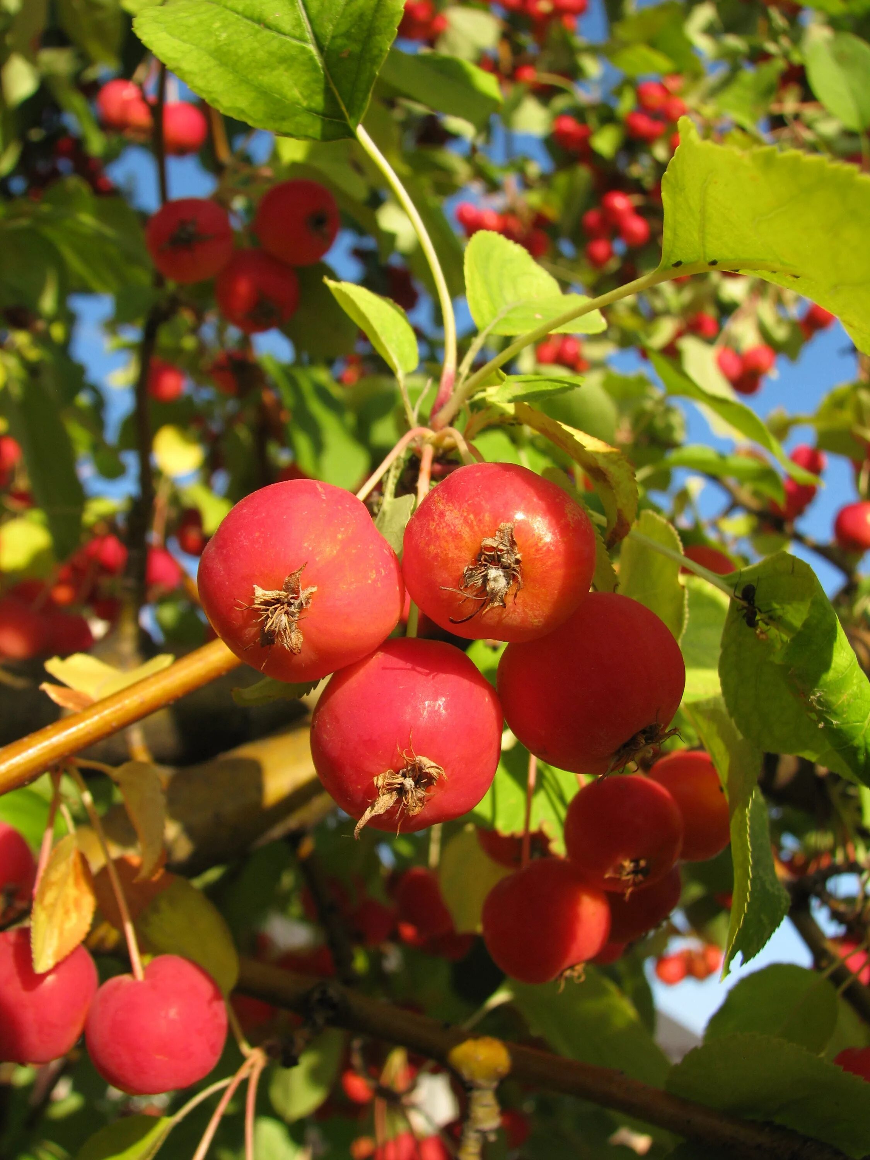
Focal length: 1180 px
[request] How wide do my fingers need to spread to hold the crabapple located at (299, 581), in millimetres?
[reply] approximately 24 mm
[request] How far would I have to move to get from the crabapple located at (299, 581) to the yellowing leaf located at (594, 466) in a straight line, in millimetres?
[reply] approximately 41 mm
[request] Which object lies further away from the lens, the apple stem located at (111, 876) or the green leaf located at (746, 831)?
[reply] the apple stem
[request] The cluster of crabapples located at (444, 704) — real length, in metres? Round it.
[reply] approximately 0.07 m
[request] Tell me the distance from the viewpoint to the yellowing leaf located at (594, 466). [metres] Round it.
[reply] approximately 0.15 m
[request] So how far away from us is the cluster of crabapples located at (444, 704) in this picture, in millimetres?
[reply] approximately 141 mm
